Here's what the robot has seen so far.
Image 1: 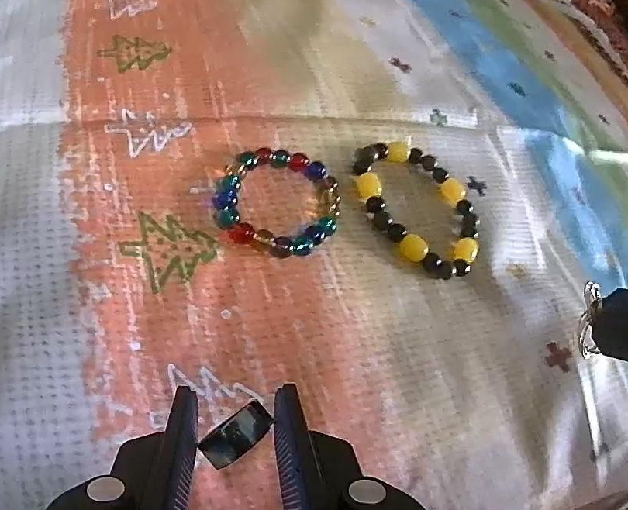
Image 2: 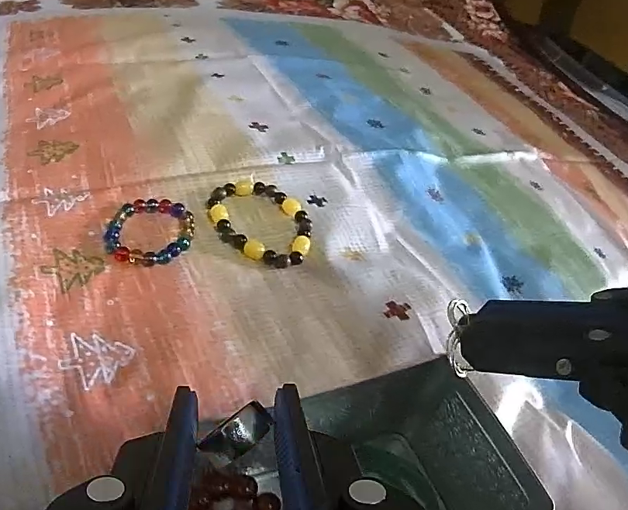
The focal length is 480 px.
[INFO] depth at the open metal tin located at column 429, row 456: 22 centimetres
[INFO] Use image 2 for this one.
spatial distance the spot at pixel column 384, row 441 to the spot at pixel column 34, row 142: 35 centimetres
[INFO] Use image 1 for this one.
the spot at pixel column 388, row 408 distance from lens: 19 centimetres
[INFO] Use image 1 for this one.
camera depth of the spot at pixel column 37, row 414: 13 centimetres
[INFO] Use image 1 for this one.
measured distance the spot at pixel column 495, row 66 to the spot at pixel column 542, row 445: 35 centimetres
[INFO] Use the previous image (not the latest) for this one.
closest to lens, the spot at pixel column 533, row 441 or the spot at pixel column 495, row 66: The spot at pixel column 533, row 441
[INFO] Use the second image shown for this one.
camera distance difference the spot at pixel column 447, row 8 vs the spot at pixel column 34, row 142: 72 centimetres
